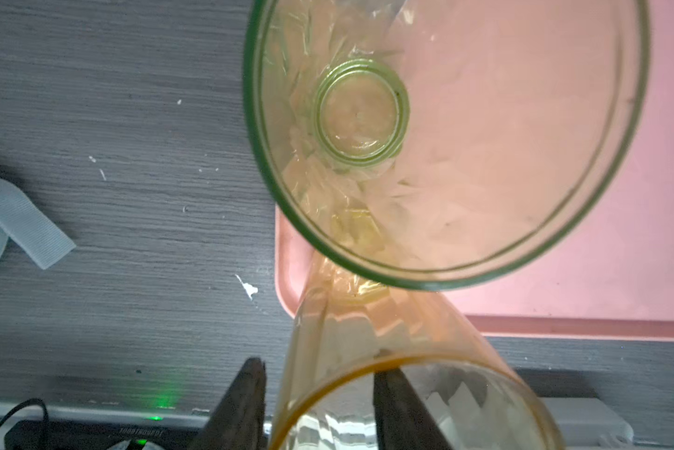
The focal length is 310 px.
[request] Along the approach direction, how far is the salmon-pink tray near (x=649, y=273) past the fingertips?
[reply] 115 mm from the fingertips.
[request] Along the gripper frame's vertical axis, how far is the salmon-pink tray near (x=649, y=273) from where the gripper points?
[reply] Go 61 mm down.
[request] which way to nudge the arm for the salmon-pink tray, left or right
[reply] Hmm, right.
